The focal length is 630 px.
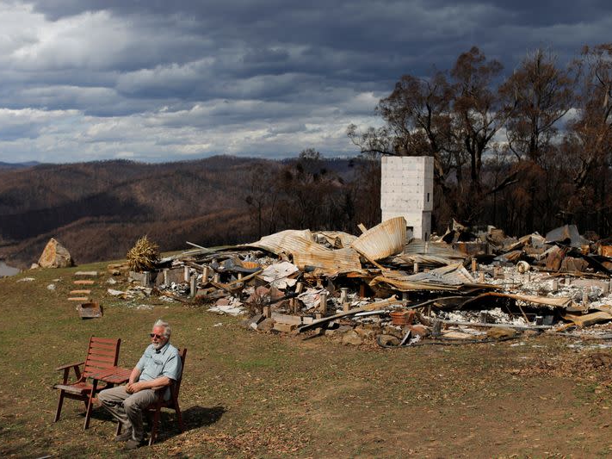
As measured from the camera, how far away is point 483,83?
1681 inches

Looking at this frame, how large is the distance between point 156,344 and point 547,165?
141 feet

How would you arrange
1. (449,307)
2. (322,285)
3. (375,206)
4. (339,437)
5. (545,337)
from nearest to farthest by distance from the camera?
(339,437)
(545,337)
(449,307)
(322,285)
(375,206)

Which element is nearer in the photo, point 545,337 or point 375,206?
point 545,337

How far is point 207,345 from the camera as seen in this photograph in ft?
46.6

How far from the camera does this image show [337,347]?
13407 mm

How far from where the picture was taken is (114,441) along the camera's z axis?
25.3 feet

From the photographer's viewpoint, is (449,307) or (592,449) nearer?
(592,449)

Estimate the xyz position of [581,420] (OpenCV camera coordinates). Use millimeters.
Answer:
(3155, 2189, 7240)

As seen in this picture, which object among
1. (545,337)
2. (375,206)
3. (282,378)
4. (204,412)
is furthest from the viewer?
(375,206)

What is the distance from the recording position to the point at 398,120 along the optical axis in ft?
147

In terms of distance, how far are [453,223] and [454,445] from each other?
100ft

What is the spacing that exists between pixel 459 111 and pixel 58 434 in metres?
37.6

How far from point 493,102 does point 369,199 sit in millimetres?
15858

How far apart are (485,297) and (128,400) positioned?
36.6 ft

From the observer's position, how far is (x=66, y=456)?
724 cm

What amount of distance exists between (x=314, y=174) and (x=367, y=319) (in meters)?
42.8

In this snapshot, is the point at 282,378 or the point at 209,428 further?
the point at 282,378

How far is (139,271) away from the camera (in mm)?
22527

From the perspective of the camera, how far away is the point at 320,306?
16906 millimetres

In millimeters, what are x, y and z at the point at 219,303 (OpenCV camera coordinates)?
(-2612, 2225, 18983)

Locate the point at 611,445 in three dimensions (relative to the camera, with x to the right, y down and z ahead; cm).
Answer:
(303, 214, 626)

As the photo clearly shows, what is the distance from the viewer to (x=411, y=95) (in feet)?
144
